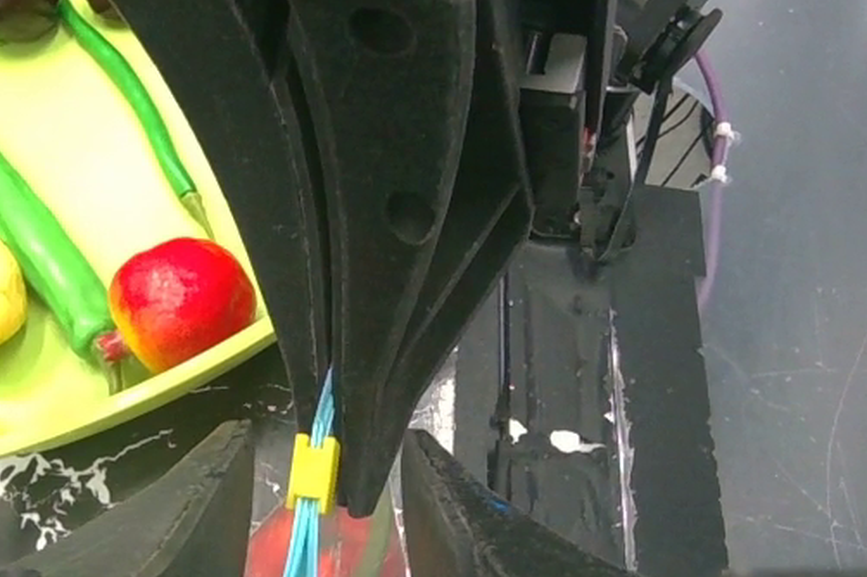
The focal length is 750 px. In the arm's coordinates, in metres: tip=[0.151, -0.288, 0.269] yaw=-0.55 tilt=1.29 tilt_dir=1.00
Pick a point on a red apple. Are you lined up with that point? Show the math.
Red apple: pixel (180, 301)
Going straight down, the gripper lands at: (323, 442)
Offset right in the picture ~ -0.062 m
Offset up in the picture ~ 0.125 m
Picture right, in the arm's axes = (cos(yaw), sin(yaw)) = (cos(-0.55), sin(-0.55)) = (0.853, -0.523)
Picture up, in the arm's axes = (-sin(yaw), cos(yaw)) = (0.523, 0.853)
Move = offset right * picture right + offset up * picture up = -0.062 * (0.853, -0.523) + 0.125 * (0.523, 0.853) = (0.012, 0.139) m
Goal = tip + move = (0.151, -0.288) + (0.012, 0.139) = (0.163, -0.149) m
Length of the move = sqrt(0.012**2 + 0.139**2) = 0.140 m
Lined up (within 0.02 m)? 0.140 >= 0.02, so no
